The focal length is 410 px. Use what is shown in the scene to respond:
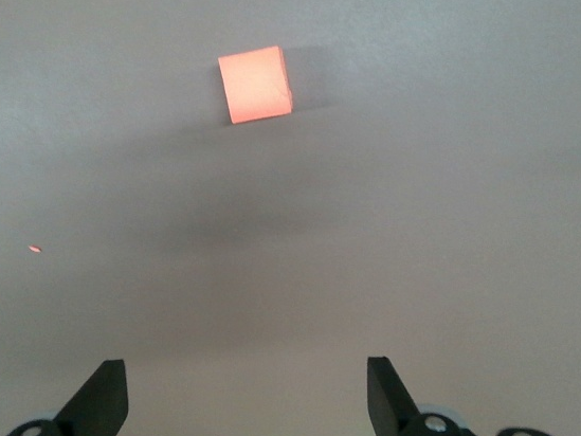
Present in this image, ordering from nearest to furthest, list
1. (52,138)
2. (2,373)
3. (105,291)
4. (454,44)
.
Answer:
(454,44) < (52,138) < (105,291) < (2,373)

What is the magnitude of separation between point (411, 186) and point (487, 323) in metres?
0.21

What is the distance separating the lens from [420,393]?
1.873 feet

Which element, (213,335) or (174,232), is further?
(213,335)

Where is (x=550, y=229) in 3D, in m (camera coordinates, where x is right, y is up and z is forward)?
(0.302, -0.013, 0.484)

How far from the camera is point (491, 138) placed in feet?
1.49

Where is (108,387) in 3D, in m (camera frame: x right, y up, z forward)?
(-0.059, -0.055, 0.130)

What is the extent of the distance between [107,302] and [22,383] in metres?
0.22

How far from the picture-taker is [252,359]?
56.9 centimetres

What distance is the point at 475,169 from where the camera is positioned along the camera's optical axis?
0.47 metres

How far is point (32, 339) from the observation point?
0.58m

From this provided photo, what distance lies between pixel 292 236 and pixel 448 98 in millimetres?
232

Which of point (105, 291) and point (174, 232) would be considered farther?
point (105, 291)

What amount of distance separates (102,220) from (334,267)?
11.84 inches

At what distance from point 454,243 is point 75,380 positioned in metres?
0.57

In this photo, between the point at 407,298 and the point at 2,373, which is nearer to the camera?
the point at 407,298

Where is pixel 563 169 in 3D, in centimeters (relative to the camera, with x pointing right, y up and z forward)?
(30.1, 5.3, 46.0)

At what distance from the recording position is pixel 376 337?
0.55m

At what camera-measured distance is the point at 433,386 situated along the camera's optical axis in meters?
0.57

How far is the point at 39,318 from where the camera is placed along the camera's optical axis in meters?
0.57

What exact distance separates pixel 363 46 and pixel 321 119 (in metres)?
0.09

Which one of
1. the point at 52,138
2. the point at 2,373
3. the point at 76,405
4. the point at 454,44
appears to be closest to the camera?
the point at 76,405

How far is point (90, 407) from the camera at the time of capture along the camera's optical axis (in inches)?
4.61
